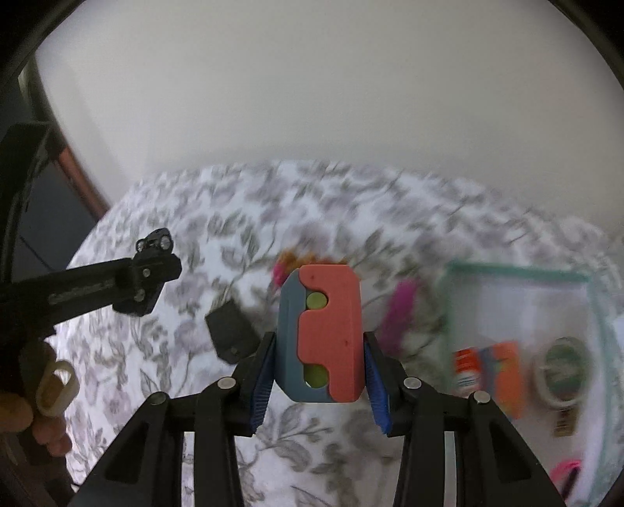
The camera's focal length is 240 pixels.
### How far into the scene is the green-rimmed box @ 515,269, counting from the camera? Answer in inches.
7.2in

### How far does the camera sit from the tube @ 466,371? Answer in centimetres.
15.0cm

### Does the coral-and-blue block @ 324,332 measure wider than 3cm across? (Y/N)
Y

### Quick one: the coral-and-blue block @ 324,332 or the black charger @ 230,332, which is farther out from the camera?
The black charger

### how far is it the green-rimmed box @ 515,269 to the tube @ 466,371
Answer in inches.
4.8in

